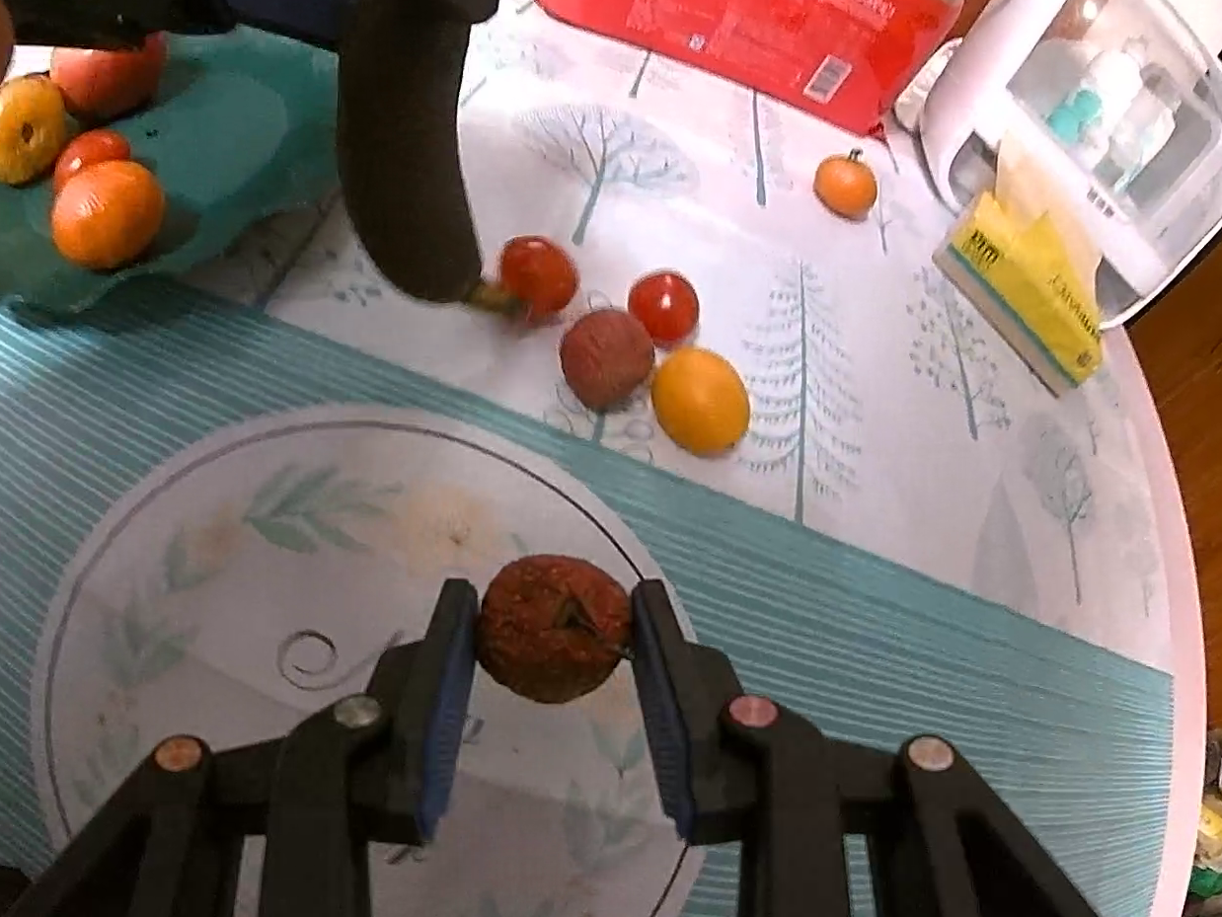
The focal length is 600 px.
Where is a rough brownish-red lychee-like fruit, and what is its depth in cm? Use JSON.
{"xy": [607, 360], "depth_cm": 18.7}
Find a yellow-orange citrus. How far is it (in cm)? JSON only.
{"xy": [701, 400], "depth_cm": 19.0}
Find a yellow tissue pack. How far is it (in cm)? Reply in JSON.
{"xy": [1034, 294], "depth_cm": 28.4}
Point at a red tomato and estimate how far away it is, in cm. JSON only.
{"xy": [538, 276], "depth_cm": 20.4}
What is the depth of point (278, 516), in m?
0.163
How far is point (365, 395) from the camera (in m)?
0.188
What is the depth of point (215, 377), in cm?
17.8
